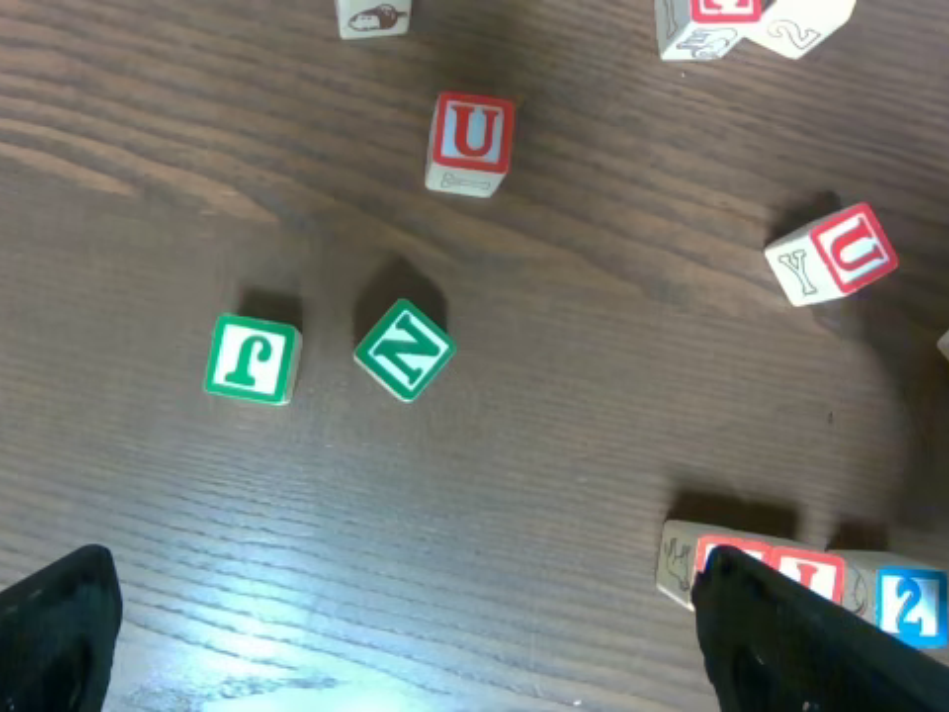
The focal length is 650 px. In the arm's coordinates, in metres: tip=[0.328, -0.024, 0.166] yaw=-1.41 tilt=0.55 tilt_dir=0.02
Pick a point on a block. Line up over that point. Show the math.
Block: at (473, 119)
Spot straight below the gripper: (362, 473)
Error right in the picture ≈ 0.041 m
Error up in the picture ≈ 0.139 m
Picture right, in the arm's axes = (cos(yaw), sin(yaw)) = (cos(-1.41), sin(-1.41)) = (0.160, -0.987)
Picture up, in the arm's axes = (-sin(yaw), cos(yaw)) = (0.987, 0.160)
Move = error right * picture right + error up * picture up = 0.041 * (0.160, -0.987) + 0.139 * (0.987, 0.160) = (0.144, -0.018) m
Goal = tip + move = (0.328, -0.024) + (0.144, -0.018) = (0.472, -0.042) m
Length of the move = sqrt(0.144^2 + (-0.018)^2) = 0.145 m
Already lined up (within 0.02 m)? 0.145 >= 0.02, so no
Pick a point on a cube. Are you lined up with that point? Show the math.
Cube: at (254, 356)
Spot straight below the gripper: (362, 473)
Error right in the picture ≈ -0.041 m
Error up in the picture ≈ 0.046 m
Picture right, in the arm's axes = (cos(yaw), sin(yaw)) = (cos(-1.41), sin(-1.41)) = (0.160, -0.987)
Picture up, in the arm's axes = (-sin(yaw), cos(yaw)) = (0.987, 0.160)
Move = error right * picture right + error up * picture up = -0.041 * (0.160, -0.987) + 0.046 * (0.987, 0.160) = (0.039, 0.048) m
Goal = tip + move = (0.328, -0.024) + (0.039, 0.048) = (0.367, 0.024) m
Length of the move = sqrt(0.039^2 + 0.048^2) = 0.062 m
Lined up (within 0.02 m)? 0.062 >= 0.02, so no
